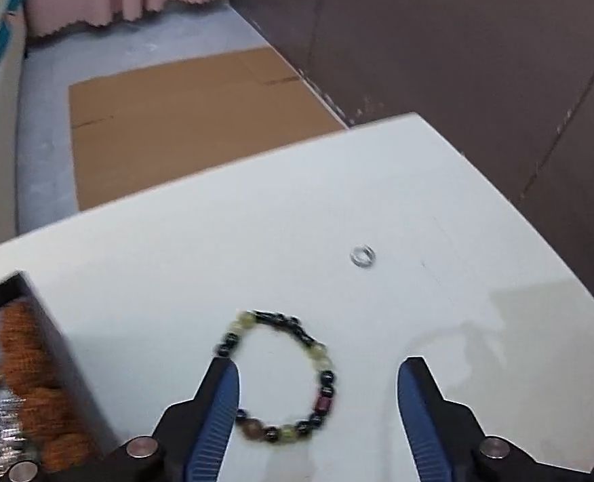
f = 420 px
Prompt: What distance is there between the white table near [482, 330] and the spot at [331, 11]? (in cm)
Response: 98.1 cm

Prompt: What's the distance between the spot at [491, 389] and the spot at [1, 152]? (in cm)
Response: 81.0 cm

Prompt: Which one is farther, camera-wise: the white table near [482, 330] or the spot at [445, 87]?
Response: the spot at [445, 87]

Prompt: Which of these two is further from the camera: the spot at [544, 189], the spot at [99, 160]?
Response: the spot at [99, 160]

